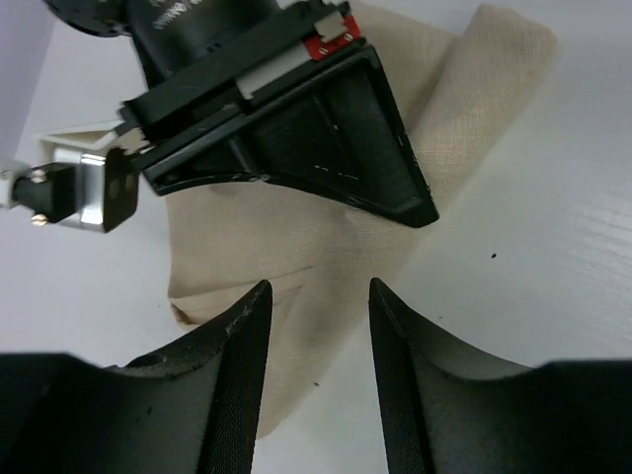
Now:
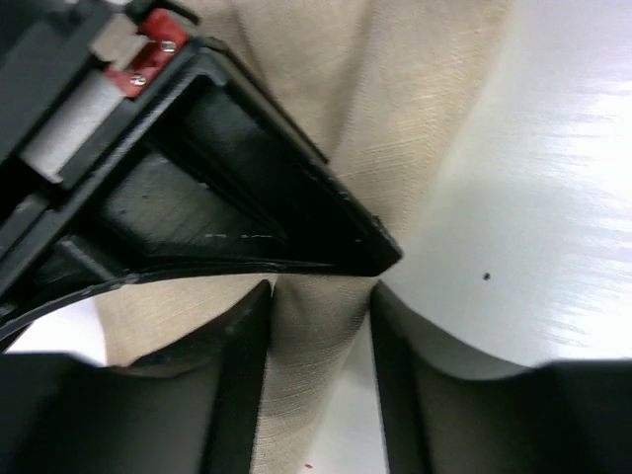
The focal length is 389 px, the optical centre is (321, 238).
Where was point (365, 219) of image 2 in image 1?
[422, 184]
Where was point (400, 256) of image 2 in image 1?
[437, 217]
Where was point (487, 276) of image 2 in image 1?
[494, 255]
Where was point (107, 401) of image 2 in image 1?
on the gripper
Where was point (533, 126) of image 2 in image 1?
[550, 160]
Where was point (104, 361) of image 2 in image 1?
[165, 275]
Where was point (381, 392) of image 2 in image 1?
on the gripper
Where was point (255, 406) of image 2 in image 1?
on the gripper
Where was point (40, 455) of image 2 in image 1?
on the gripper
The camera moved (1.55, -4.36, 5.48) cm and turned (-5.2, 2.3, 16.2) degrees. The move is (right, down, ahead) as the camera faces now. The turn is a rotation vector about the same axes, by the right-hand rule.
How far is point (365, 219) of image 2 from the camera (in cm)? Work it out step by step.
Match in image 1: (422, 184)
Lens distortion: small
Without the rotation = (422, 184) rotated by (5.2, -2.3, -16.2) degrees = (383, 124)
Parallax in y = 124 - 219 = -95 px
Pixels from centre = 124 - 238 = -114 px
Depth = (focal length * move down - pixels from centre * move ahead) / parallax = (389 * (-4.36) - (-114) * 5.48) / (-95) = (-1696.04 - (-624.72)) / (-95) = -1071.32 / (-95) = 11.3 cm
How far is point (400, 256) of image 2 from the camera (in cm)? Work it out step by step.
Match in image 1: (437, 217)
Lens distortion: small
Without the rotation = (437, 217) rotated by (5.2, -2.3, -16.2) degrees = (406, 153)
Parallax in y = 153 - 256 = -103 px
Pixels from centre = 153 - 238 = -85 px
Depth = (focal length * move down - pixels from centre * move ahead) / parallax = (389 * (-4.36) - (-85) * 5.48) / (-103) = (-1696.04 - (-465.8)) / (-103) = -1230.24 / (-103) = 11.9 cm
